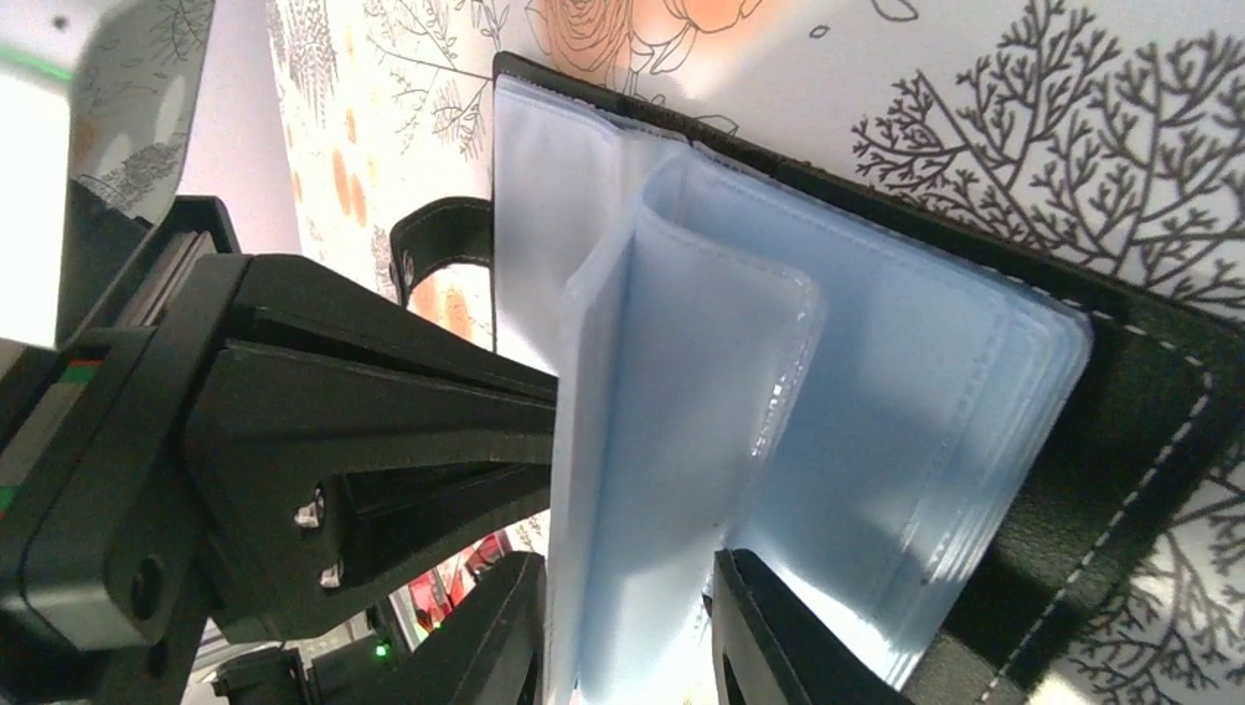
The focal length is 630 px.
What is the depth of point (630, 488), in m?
0.12
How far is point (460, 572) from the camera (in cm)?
30.9
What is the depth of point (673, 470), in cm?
10.8
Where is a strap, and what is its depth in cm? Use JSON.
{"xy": [442, 235], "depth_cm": 17.8}
